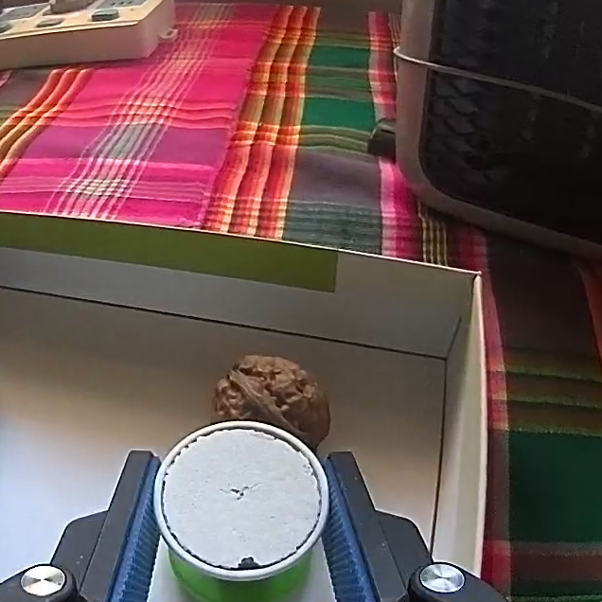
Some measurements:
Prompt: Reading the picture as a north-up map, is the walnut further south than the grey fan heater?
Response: yes

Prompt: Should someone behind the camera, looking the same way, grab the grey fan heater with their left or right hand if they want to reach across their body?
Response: left

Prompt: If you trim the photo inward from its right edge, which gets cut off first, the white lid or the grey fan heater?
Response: the grey fan heater

